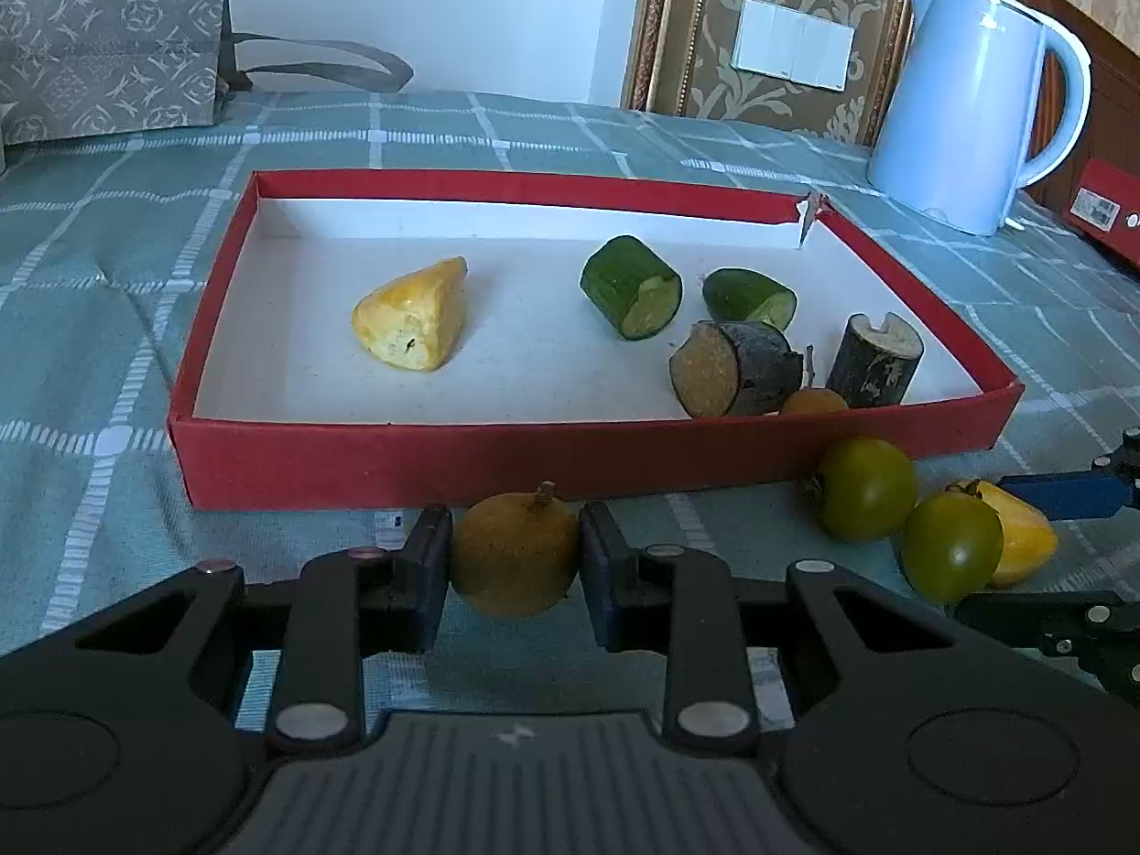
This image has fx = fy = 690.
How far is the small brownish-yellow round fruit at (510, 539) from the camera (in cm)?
13.9
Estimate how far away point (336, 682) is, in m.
0.065
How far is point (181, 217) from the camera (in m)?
0.327
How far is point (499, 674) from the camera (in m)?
0.148
